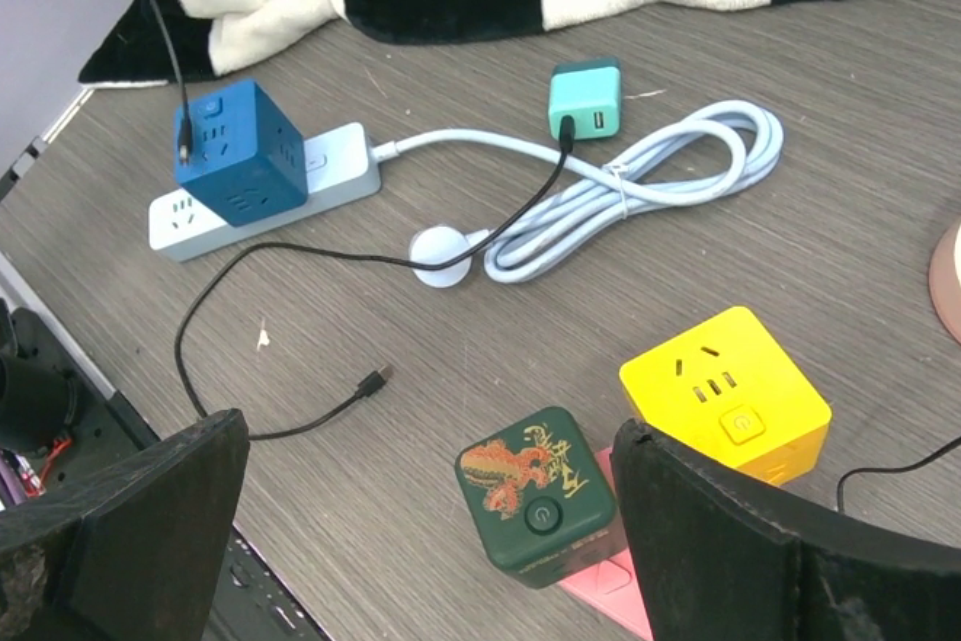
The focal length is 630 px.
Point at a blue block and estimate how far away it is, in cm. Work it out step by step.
Position in the image: (243, 173)
Edges: (212, 94), (264, 217)
Size in the image = sqrt((264 - 212)^2 + (217 - 94)^2) = 134 px
Physical size: about 7.9 cm
Distance from the camera = focal length * physical size / size in the image = 630 * 7.9 / 134 = 37.1 cm
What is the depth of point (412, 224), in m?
0.416
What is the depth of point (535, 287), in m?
0.376
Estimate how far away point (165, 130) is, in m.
0.517
